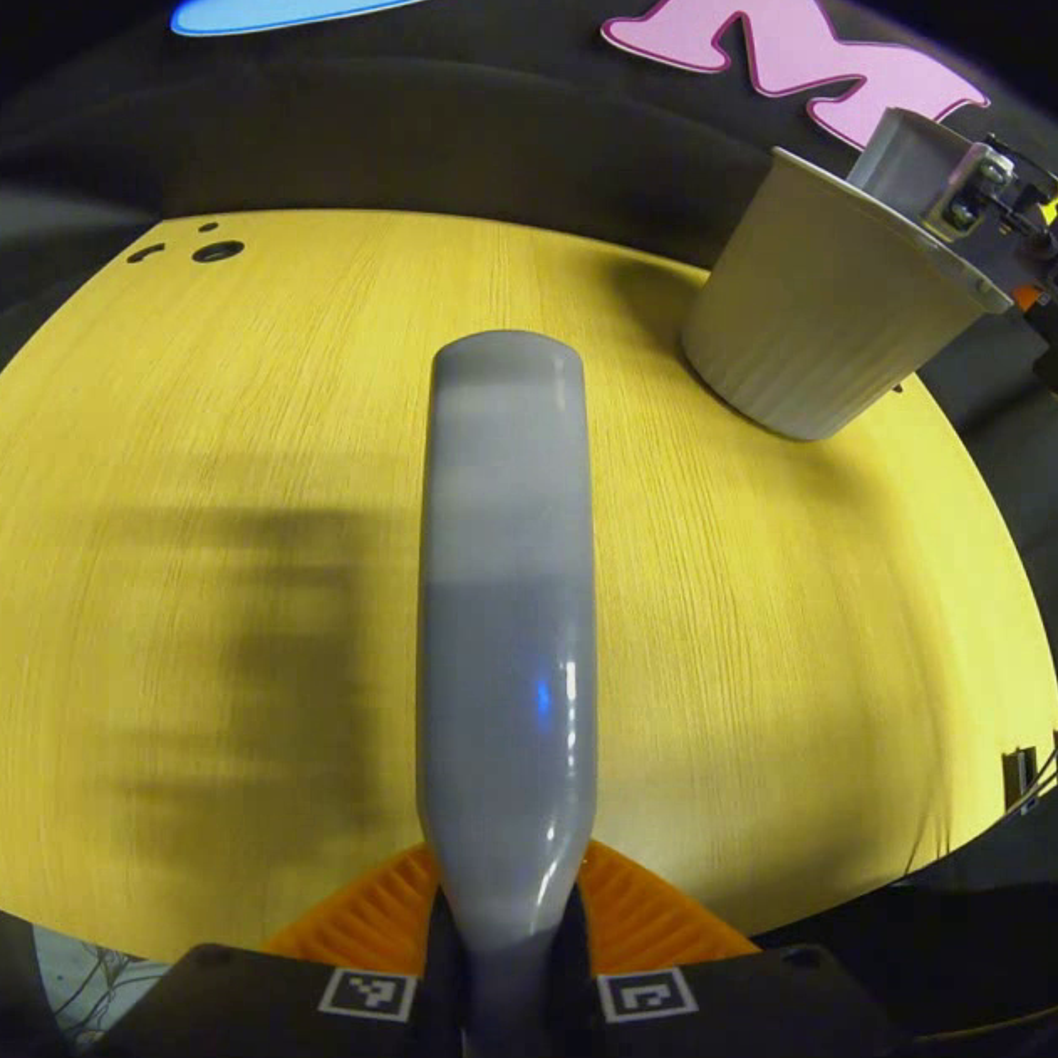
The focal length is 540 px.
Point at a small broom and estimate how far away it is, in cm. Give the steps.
Pixel: (507, 606)
Endpoints: (418, 760), (596, 760)
Span in pixels = 596 - 418 = 178 px
True span ≈ 3.8 cm
Depth = focal length × true span / span in pixels = 540 × 3.8 / 178 = 11.5 cm
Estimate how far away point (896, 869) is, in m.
0.25
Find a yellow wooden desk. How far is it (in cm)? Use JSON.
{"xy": [141, 537], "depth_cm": 24.4}
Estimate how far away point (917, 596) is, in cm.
35.4
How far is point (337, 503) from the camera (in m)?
0.28
